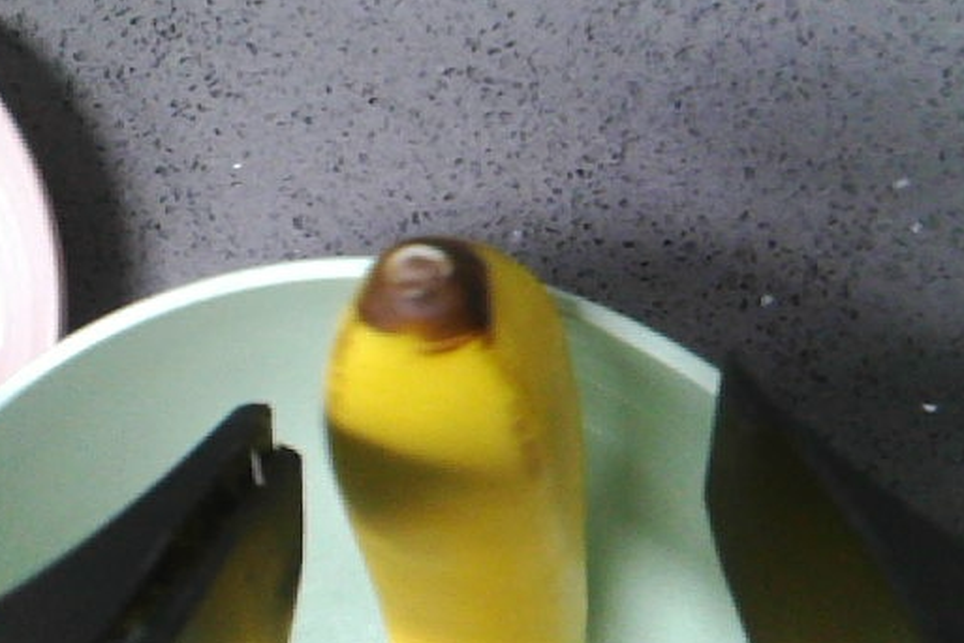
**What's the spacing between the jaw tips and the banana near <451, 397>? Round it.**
1 cm.

